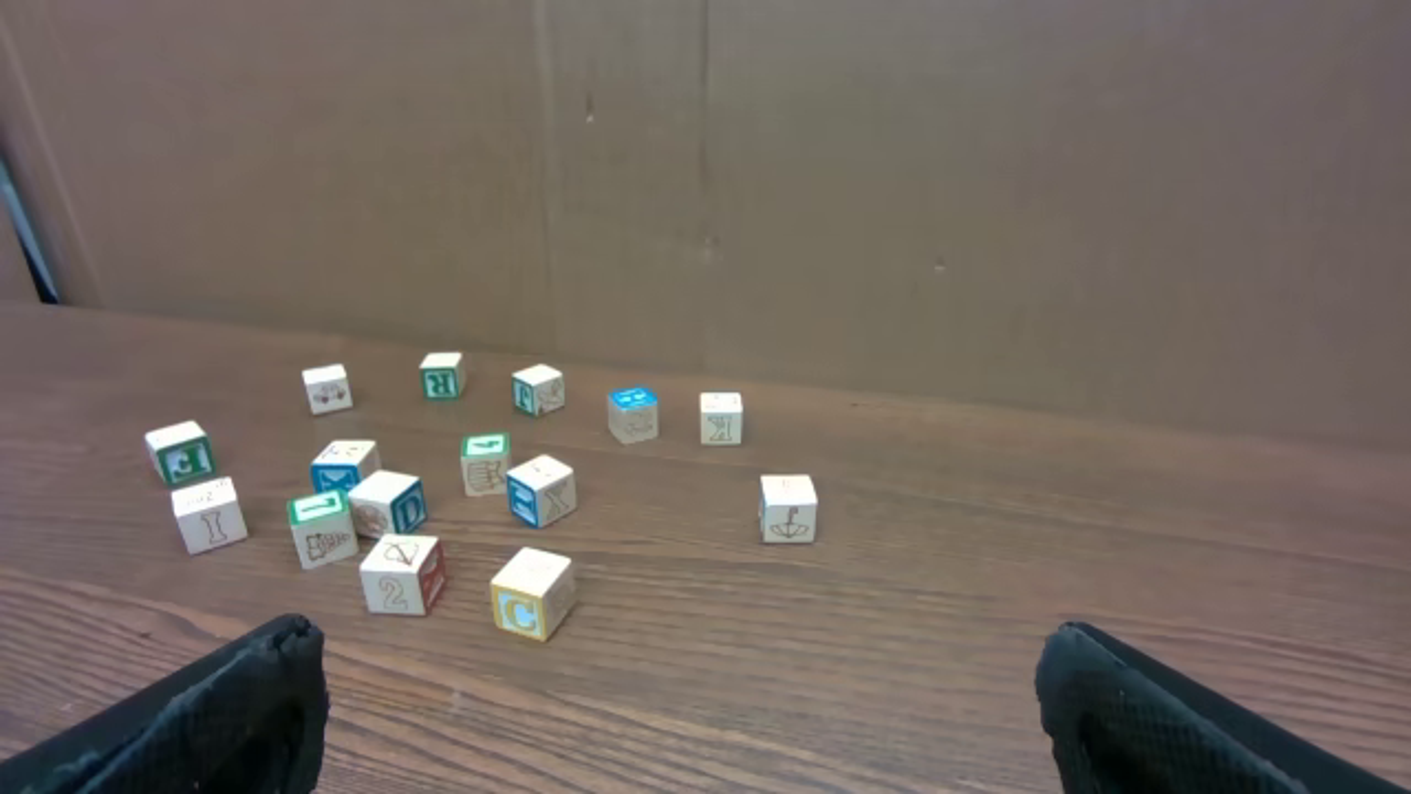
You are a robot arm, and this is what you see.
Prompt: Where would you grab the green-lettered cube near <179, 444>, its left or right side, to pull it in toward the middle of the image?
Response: Right

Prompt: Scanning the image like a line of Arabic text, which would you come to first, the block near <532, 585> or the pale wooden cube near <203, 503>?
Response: The block

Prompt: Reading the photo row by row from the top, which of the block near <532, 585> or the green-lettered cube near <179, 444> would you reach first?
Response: The green-lettered cube

